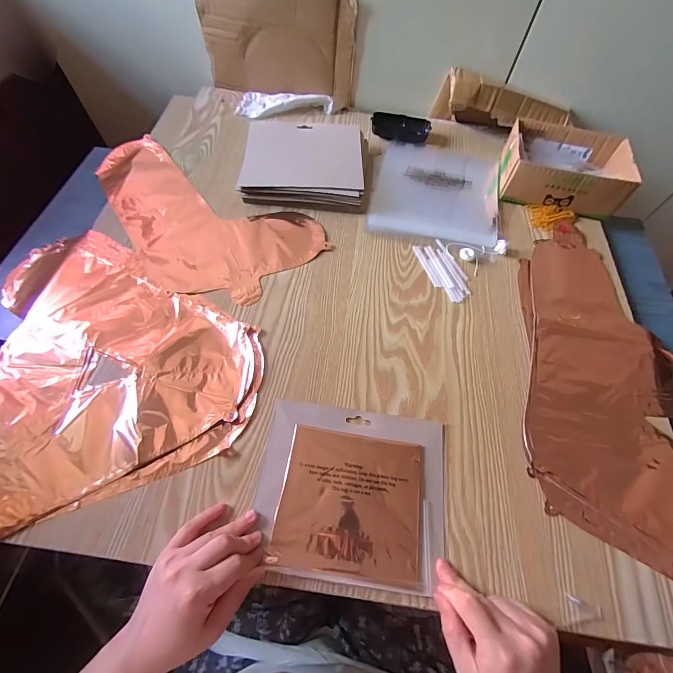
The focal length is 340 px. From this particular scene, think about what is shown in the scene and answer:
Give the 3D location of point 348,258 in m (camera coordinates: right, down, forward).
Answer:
(0.018, -0.118, 0.509)

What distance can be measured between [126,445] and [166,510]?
0.083 metres

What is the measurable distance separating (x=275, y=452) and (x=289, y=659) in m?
0.245

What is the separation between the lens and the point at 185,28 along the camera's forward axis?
89.5 centimetres

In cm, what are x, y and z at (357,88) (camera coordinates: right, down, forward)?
(4.3, -50.6, 68.5)

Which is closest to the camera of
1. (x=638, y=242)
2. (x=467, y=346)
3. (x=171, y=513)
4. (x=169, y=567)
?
(x=169, y=567)

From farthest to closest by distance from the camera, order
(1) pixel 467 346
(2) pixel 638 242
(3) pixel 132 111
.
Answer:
(3) pixel 132 111 → (2) pixel 638 242 → (1) pixel 467 346

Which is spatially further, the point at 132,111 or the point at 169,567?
the point at 132,111

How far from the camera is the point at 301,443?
1.208 ft

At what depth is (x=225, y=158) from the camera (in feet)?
2.028

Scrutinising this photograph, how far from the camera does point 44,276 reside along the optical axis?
48.5 centimetres

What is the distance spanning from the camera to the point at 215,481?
0.354m

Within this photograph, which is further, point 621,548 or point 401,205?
point 401,205

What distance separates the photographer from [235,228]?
535 millimetres

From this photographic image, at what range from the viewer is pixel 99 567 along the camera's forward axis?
725mm

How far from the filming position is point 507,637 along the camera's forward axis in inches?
10.35

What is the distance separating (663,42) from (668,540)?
0.773 metres

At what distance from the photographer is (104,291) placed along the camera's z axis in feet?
1.534

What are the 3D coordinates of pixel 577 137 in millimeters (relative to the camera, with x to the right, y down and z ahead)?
(417, -343, 580)

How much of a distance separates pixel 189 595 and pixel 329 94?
823 millimetres

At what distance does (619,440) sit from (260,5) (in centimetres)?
85.0

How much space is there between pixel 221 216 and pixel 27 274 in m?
0.294

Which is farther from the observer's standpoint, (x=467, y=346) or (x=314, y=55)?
(x=314, y=55)
